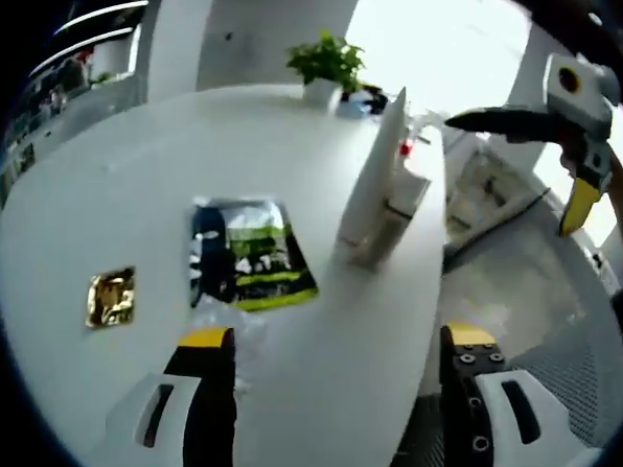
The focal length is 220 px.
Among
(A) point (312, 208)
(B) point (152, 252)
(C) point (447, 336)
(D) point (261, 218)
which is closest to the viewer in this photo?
(C) point (447, 336)

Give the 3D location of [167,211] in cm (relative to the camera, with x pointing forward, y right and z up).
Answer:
(23.8, -18.3, 2.7)

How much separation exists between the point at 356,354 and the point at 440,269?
0.17 meters

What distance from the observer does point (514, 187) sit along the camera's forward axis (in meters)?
1.45

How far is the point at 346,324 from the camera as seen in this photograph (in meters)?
0.18

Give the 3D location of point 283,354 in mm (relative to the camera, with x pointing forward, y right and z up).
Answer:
(153, -23, -93)

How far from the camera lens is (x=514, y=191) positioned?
1.47 metres

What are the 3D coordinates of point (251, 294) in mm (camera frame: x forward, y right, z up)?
(185, -53, -53)

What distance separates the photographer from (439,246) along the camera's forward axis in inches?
11.47

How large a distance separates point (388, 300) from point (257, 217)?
0.564ft

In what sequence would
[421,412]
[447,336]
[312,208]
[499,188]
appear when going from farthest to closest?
[499,188], [312,208], [421,412], [447,336]

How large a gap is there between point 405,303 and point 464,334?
133 millimetres

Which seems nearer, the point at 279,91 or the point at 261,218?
the point at 261,218

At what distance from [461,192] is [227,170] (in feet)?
6.99

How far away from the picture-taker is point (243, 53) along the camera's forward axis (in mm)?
1968

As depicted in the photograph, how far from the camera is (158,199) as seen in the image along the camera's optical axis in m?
0.25

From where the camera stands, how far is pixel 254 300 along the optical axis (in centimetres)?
18.2

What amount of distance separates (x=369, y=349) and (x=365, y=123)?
0.82 meters

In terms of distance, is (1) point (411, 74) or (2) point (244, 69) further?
(2) point (244, 69)

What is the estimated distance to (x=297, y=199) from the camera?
0.995 feet

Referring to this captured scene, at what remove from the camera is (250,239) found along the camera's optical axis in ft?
0.75

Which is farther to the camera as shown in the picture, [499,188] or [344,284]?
[499,188]

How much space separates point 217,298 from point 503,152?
93.26 inches
